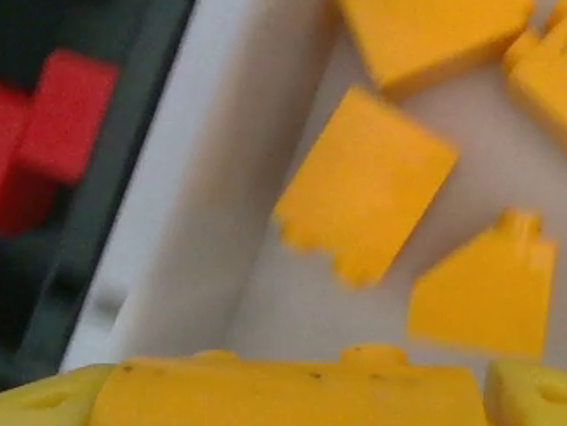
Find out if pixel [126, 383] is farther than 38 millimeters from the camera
Yes.

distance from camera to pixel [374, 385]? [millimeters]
73 millimeters.

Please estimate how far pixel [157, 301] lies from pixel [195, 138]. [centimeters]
3.5 centimeters.

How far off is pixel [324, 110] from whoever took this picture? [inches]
7.9 inches.

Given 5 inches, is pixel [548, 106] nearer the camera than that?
No.

